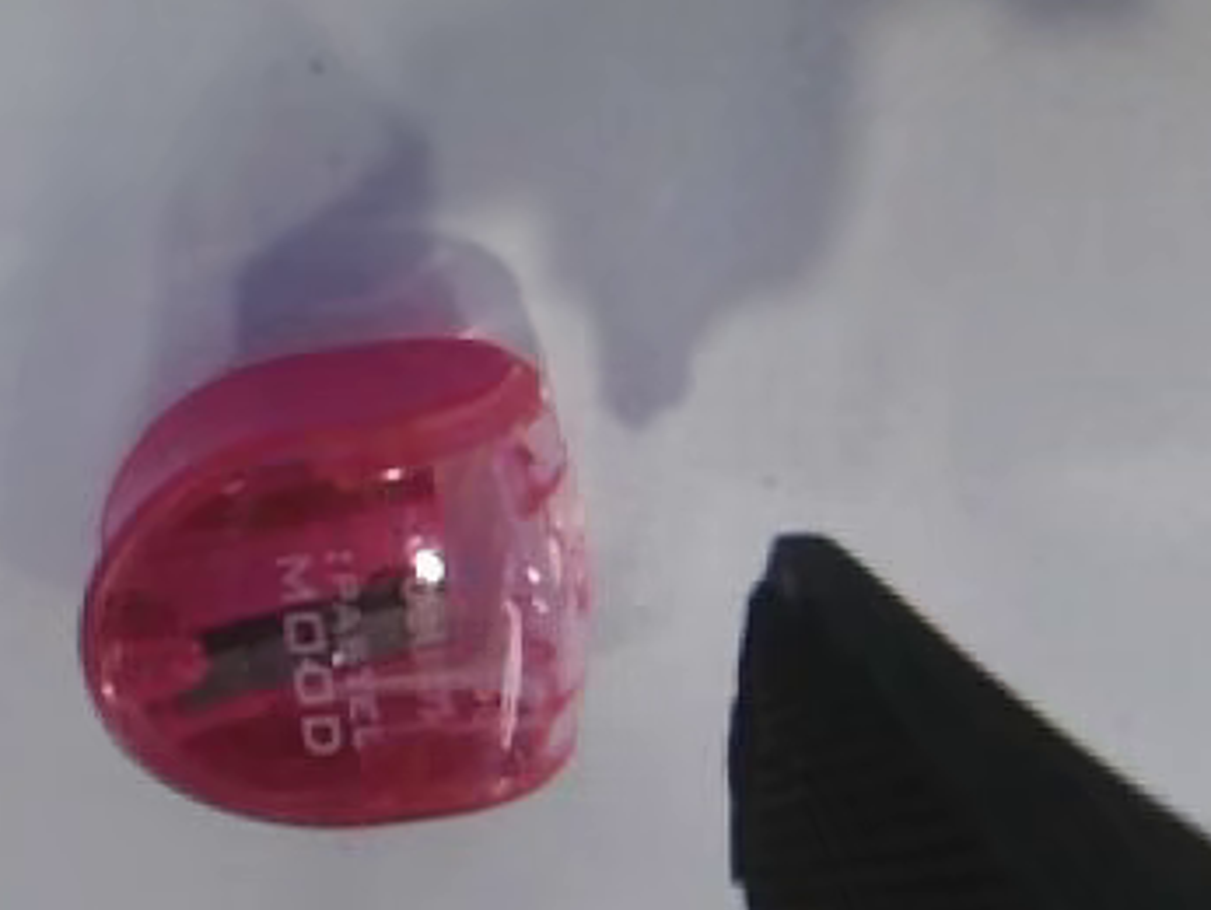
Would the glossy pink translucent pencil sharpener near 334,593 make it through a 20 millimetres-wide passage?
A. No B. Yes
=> A.
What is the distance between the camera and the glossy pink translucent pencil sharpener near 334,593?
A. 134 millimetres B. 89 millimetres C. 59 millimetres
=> A.
